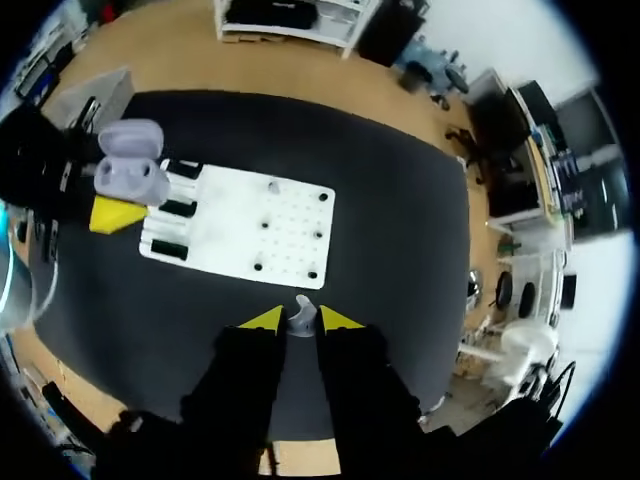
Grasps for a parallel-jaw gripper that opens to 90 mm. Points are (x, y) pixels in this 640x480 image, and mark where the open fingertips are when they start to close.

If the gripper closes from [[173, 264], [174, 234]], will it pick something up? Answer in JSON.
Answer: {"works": true}

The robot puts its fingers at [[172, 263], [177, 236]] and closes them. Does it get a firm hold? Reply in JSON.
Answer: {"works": true}

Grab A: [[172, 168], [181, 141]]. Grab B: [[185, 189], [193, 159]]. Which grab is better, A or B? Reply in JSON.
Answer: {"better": "B", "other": "finger_hits_object"}

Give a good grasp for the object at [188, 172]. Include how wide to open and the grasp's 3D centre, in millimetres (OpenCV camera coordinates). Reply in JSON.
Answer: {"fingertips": [[182, 185], [190, 160]], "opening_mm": 43, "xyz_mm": [-190, -94, 284]}

